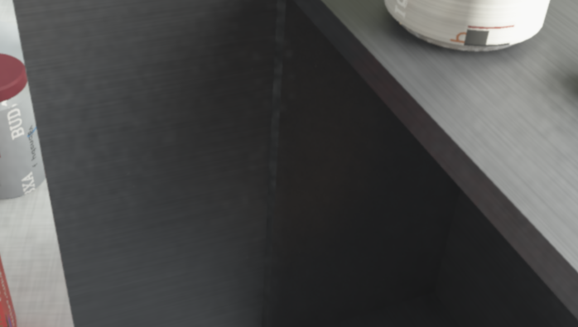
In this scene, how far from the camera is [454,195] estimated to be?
60.2cm

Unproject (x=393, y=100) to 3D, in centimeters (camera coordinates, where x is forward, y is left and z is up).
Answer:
(34.5, -4.6, 2.7)

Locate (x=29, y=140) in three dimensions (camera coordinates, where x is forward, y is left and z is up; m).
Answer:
(0.730, 0.240, 0.021)

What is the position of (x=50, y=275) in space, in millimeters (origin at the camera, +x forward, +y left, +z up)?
(686, 207, -97)

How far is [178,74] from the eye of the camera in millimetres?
445

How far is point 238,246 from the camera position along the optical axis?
1.808 feet

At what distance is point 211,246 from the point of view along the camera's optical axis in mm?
541

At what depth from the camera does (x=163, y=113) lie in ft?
1.501

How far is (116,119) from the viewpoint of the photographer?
448 mm

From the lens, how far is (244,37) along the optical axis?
0.447m

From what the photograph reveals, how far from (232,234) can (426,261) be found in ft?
0.599

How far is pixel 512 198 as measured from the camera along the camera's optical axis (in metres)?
0.283

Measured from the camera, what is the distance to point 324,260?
58.6 centimetres
